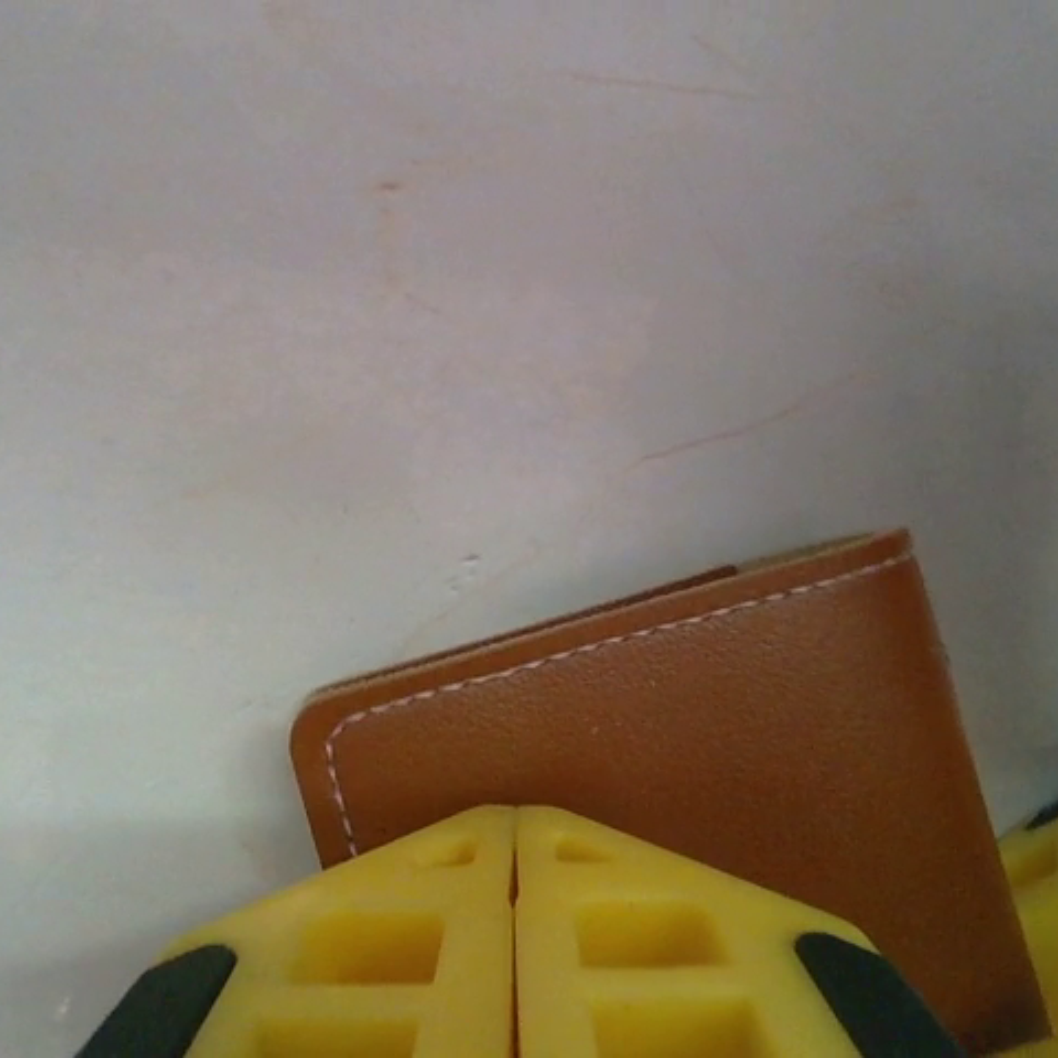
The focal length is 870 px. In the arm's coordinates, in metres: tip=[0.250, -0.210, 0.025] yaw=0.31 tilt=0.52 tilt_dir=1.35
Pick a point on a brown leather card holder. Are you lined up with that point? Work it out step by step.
Brown leather card holder: pixel (752, 717)
Spot straight below the gripper: (485, 810)
Offset right in the picture ≈ 0.025 m
Offset up in the picture ≈ 0.014 m
Picture right, in the arm's axes = (cos(yaw), sin(yaw)) = (cos(0.31), sin(0.31)) = (0.952, 0.305)
Picture up, in the arm's axes = (-sin(yaw), cos(yaw)) = (-0.305, 0.952)
Move = offset right · picture right + offset up · picture up = 0.025 · (0.952, 0.305) + 0.014 · (-0.305, 0.952) = (0.020, 0.021) m
Target = tip + move = (0.250, -0.210) + (0.020, 0.021) = (0.270, -0.189) m
Distance to move = √(0.020² + 0.021²) = 0.029 m
Lined up (within 0.02 m)? 0.029 ≥ 0.02, so no
